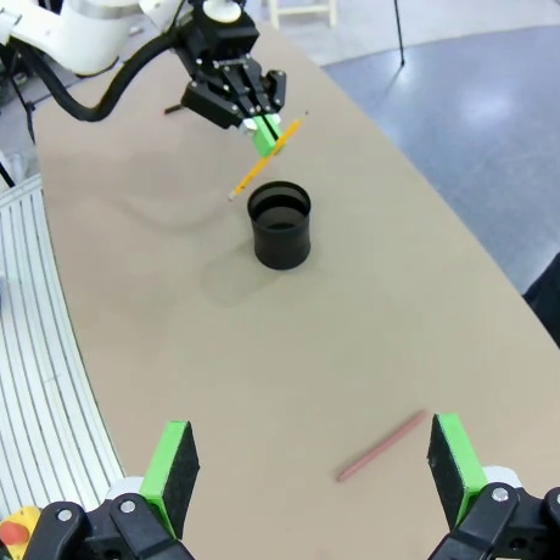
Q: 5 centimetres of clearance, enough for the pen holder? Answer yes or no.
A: No
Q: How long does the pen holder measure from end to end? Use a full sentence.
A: In real life, the pen holder is about 12.1 centimetres long.
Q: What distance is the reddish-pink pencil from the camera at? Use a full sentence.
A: The reddish-pink pencil sits 53.4 centimetres from the camera.
